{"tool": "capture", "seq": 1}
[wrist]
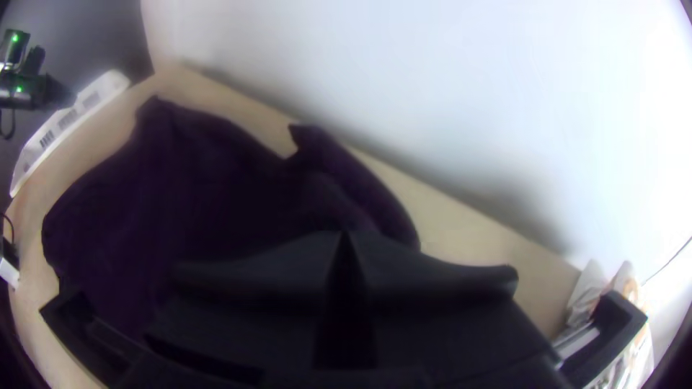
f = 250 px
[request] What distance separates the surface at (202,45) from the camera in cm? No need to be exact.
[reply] 64 cm.
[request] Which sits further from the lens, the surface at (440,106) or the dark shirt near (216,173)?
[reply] The surface at (440,106).
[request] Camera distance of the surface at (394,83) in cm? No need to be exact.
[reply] 41 cm.
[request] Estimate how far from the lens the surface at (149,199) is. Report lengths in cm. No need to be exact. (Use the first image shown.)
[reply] 24 cm.
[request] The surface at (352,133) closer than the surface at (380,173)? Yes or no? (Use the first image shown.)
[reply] No.
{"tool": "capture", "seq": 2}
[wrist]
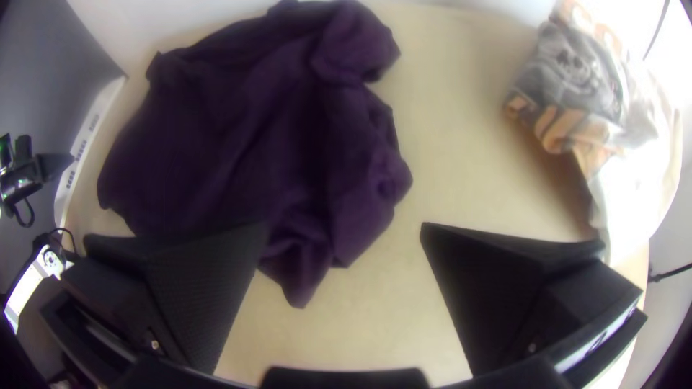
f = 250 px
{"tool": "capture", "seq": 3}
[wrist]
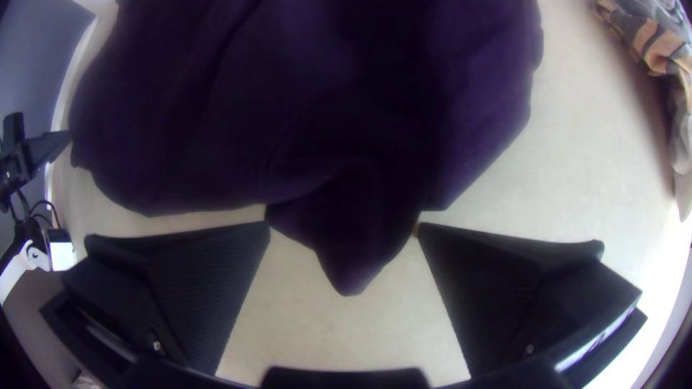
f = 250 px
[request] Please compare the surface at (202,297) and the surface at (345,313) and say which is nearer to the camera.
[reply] The surface at (202,297).
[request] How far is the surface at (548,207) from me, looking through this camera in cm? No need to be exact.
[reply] 10 cm.
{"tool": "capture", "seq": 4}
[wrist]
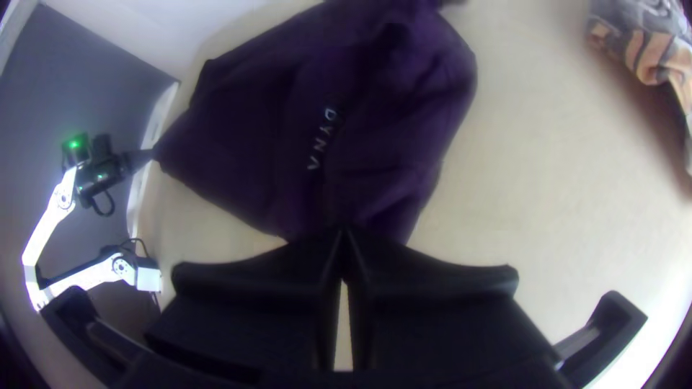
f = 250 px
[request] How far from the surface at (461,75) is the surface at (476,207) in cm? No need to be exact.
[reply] 10 cm.
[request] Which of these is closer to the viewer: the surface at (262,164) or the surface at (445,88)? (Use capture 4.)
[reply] The surface at (445,88).
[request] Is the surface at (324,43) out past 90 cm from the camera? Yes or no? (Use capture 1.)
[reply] No.
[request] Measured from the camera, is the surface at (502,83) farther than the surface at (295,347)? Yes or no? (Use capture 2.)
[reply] Yes.
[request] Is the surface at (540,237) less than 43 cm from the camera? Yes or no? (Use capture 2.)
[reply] Yes.
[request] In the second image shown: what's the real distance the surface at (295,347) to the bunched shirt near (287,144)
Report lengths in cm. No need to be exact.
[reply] 19 cm.
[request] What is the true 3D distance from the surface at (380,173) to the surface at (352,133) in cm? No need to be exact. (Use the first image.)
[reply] 20 cm.
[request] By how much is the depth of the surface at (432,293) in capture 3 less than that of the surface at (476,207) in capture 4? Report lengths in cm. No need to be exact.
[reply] 5 cm.
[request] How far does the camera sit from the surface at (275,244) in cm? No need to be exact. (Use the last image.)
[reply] 22 cm.
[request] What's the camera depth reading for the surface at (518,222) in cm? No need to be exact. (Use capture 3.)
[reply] 11 cm.
